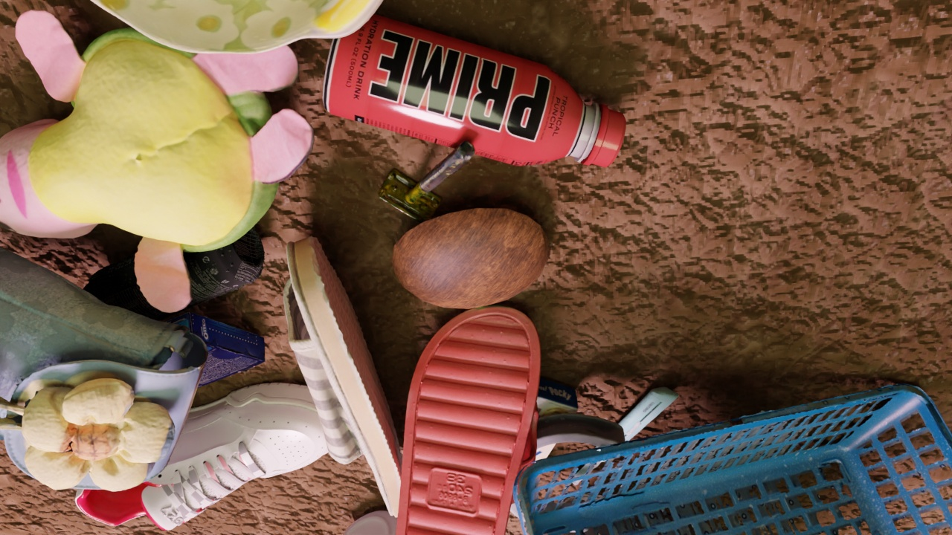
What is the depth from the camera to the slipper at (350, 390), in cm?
52.9
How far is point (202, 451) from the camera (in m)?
0.539
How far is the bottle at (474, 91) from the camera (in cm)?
41.0
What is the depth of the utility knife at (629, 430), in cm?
60.5
